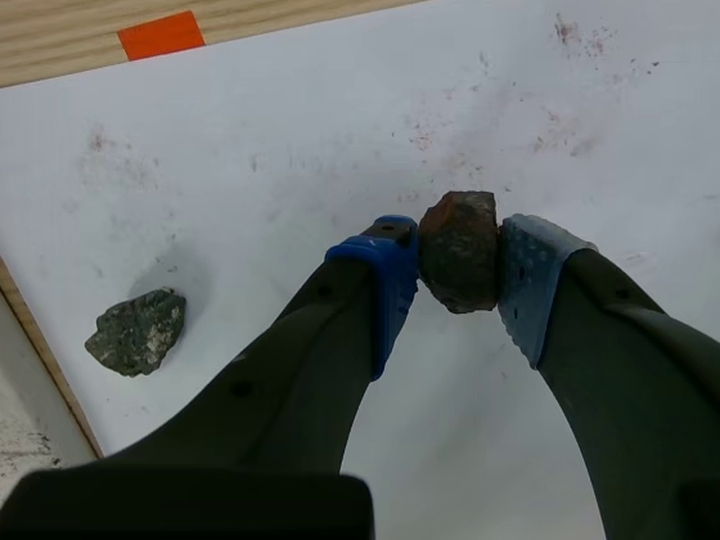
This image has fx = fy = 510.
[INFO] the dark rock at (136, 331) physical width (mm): 19
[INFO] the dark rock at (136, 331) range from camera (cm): 13.3
